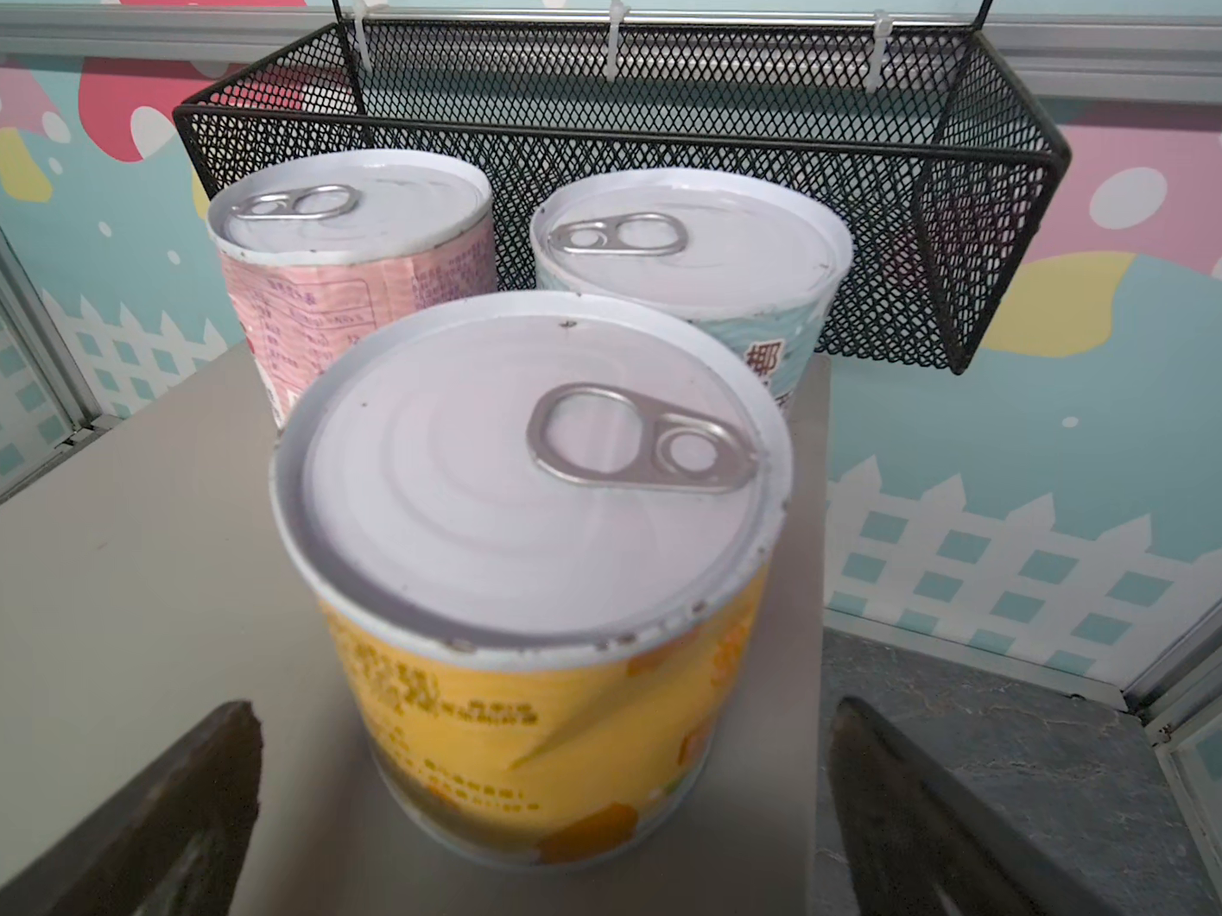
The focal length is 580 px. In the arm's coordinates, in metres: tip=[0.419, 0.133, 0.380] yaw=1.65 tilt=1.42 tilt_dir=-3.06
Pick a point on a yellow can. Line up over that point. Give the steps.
Yellow can: pixel (536, 578)
Spot straight below the gripper: (536, 741)
Error right in the image ≈ 0.000 m
Error up in the image ≈ -0.002 m
Image right, in the arm's axes = (cos(yaw), sin(yaw)) = (cos(1.65), sin(1.65)) = (-0.079, 0.997)
Image up, in the arm's axes = (-sin(yaw), cos(yaw)) = (-0.997, -0.079)
Move = error right · image right + error up · image up = 0.000 · (-0.079, 0.997) + (-0.002) · (-0.997, -0.079) = (0.002, 0.000) m
Target = tip + move = (0.419, 0.133) + (0.002, 0.000) = (0.421, 0.133) m
Distance to move = √(0.002² + 0.000²) = 0.002 m
Lined up before the move (within 0.02 m)? 0.002 < 0.02, so yes
